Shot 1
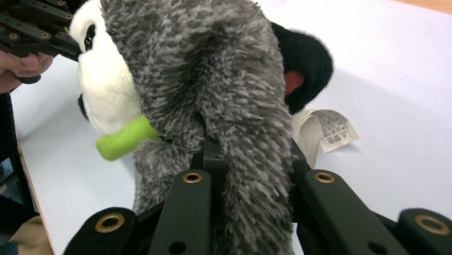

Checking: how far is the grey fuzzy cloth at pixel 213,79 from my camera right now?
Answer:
~3.3 inches
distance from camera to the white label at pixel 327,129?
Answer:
~9.2 inches
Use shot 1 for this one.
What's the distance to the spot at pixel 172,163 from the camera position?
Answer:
~4.1 inches
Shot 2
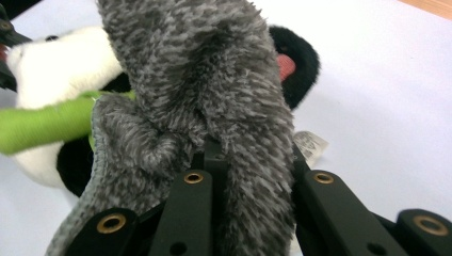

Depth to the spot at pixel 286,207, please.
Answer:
~2.9 inches
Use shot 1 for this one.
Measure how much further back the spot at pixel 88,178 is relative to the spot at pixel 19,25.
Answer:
~4.1 inches
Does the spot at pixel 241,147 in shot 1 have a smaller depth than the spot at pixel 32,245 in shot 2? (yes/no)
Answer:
yes
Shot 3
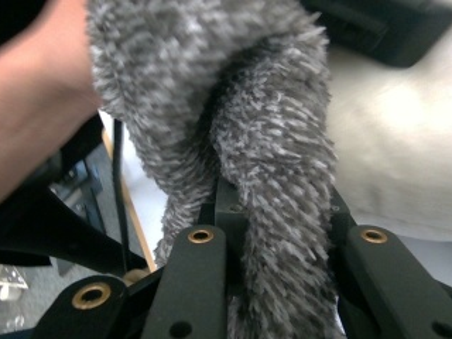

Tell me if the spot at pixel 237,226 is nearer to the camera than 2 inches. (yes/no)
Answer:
no
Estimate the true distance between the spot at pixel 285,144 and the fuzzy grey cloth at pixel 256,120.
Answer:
~0.4 inches
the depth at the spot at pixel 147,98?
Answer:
~3.2 inches
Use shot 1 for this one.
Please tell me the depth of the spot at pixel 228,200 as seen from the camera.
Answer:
~3.1 inches
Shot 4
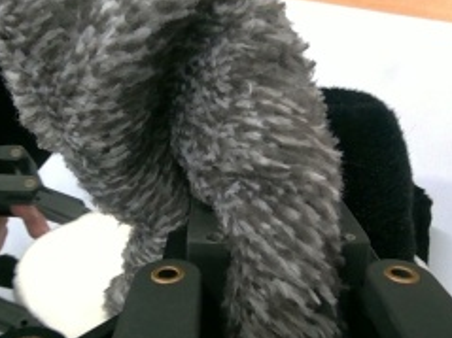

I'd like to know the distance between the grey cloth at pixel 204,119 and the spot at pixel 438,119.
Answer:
~9.9 inches
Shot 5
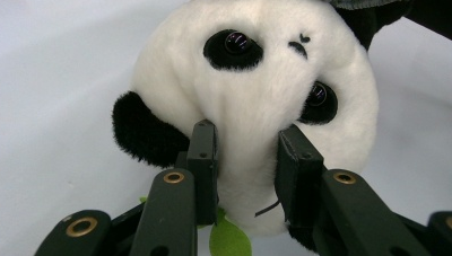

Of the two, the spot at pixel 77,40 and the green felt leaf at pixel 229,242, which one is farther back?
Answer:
the spot at pixel 77,40
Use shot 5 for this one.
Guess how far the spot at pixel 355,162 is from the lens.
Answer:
~4.8 inches
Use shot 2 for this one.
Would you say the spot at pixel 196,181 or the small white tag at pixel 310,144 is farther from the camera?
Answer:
the small white tag at pixel 310,144
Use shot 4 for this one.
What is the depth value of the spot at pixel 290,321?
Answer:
~2.8 inches
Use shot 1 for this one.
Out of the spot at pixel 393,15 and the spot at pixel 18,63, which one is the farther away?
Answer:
the spot at pixel 393,15
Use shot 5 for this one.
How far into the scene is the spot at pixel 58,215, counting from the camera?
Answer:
~5.5 inches
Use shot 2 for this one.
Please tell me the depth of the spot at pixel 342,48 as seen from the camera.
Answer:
~9.5 inches
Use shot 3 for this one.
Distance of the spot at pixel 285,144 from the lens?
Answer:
~3.0 inches
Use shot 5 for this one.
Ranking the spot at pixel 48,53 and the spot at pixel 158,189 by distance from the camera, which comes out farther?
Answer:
the spot at pixel 48,53
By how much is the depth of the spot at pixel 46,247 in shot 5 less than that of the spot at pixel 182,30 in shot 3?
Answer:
0.9 inches
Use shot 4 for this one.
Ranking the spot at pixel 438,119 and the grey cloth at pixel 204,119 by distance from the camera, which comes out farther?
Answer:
the spot at pixel 438,119
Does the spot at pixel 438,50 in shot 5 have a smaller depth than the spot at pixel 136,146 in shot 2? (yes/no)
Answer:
no
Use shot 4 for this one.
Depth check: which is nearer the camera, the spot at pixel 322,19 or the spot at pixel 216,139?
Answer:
the spot at pixel 216,139
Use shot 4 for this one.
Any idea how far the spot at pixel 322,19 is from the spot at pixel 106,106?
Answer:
~14.2 inches
